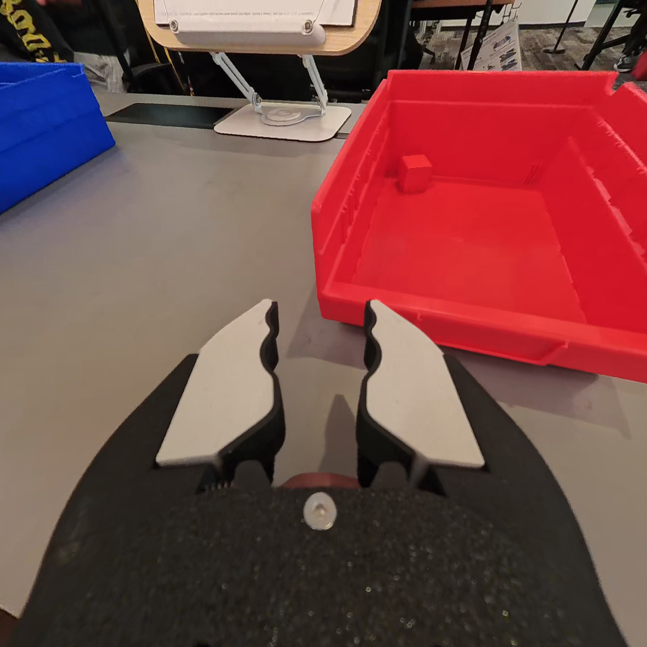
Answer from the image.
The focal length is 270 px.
### Distance from the grey table seen at (157, 262) to point (206, 222)?
Options: 145mm | 77mm
77mm

### What distance separates point (418, 91) from the camera?
Options: 300mm | 77mm | 152mm
300mm

### How far away from the viewer does the grey table seen at (157, 262) sit?
Options: 128mm | 280mm
280mm

### Work out how far point (195, 80) is from the camera's viewpoint.
Options: 1383mm | 2200mm
1383mm

### what is the distance from camera to the white stand seen at (283, 119) minus the distance to the red bin seen at (490, 329)
Options: 466mm | 333mm | 916mm | 653mm
333mm

### How far off is point (329, 288) from whoever took this picture?
Options: 177mm | 96mm | 29mm | 53mm
177mm

